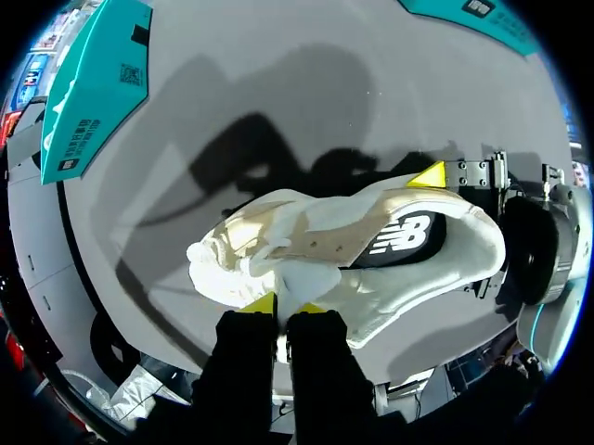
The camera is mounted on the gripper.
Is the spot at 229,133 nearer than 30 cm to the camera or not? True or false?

true

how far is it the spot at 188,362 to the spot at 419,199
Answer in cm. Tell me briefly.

I'd say 57 cm.

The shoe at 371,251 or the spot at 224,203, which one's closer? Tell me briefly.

The shoe at 371,251, by the look of it.

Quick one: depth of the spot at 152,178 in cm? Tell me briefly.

Close to 23 cm.

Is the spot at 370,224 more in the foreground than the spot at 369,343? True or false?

true

